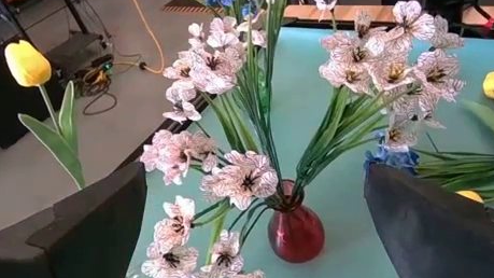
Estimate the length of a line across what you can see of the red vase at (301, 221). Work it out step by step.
Real size ~ 5.9 cm
Edge pixels: (270, 221), (320, 221)
Size in pixels = 320 - 270 = 50 px
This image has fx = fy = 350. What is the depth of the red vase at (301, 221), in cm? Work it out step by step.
Depth = focal length * real size / size in pixels = 350 * 5.9 / 50 = 41.3 cm
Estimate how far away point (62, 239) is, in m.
0.06
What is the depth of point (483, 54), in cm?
57.7
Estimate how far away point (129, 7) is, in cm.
412.4
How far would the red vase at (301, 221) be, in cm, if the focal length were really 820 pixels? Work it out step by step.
Depth = focal length * real size / size in pixels = 820 * 5.9 / 50 = 96.8 cm
